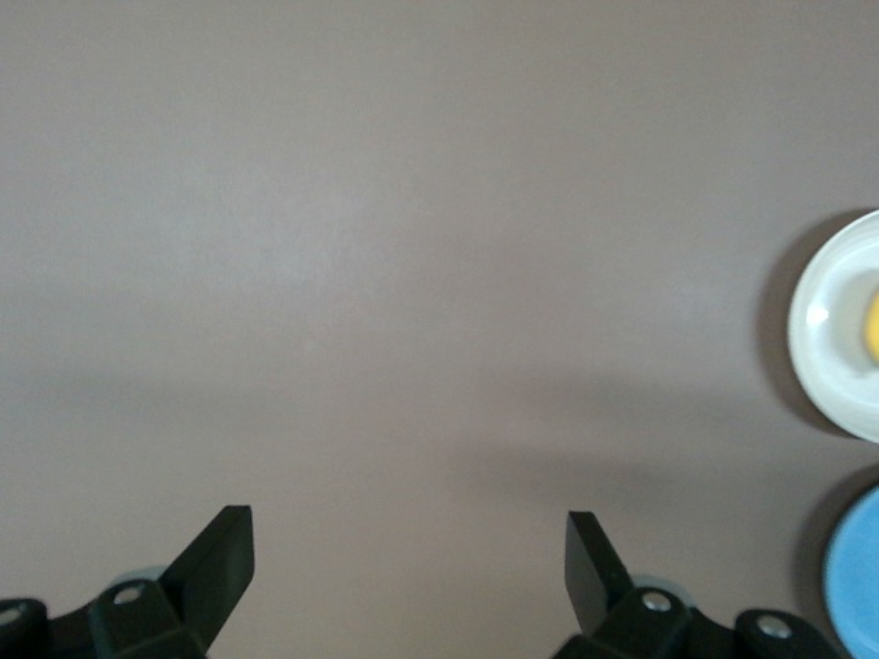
The horizontal offset in the image from the tool tip to the beige plate at column 824, row 345 is 33.0 centimetres right.
In this camera frame, the fingers aim at the beige plate at column 824, row 345 once they move up.
The z-distance from the camera to the beige plate at column 824, row 345 is 44.4 centimetres.
